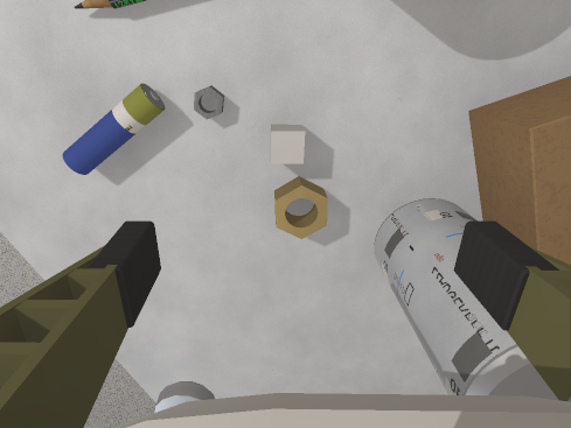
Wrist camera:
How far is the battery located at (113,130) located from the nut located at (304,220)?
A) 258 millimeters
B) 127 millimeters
B)
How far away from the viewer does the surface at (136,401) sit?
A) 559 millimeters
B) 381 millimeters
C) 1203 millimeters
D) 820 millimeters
C)
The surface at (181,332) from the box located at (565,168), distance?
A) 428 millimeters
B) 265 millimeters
B)
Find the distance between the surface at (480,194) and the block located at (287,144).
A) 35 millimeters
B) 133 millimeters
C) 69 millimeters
B)
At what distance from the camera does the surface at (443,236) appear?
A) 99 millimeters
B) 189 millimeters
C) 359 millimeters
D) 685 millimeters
B)
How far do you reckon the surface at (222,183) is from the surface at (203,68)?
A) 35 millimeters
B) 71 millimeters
B)
